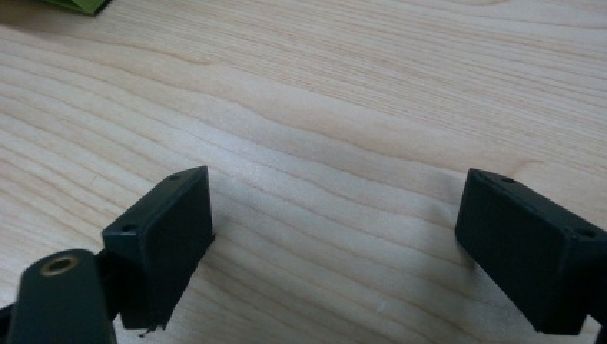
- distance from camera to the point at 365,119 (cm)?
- Approx. 12.3 cm.
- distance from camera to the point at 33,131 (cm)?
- Approx. 12.1 cm.
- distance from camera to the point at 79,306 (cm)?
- Approx. 4.9 cm.
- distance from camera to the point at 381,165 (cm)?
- Approx. 11.4 cm.
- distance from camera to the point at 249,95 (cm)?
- Approx. 13.0 cm.
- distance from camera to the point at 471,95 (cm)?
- Approx. 12.8 cm.
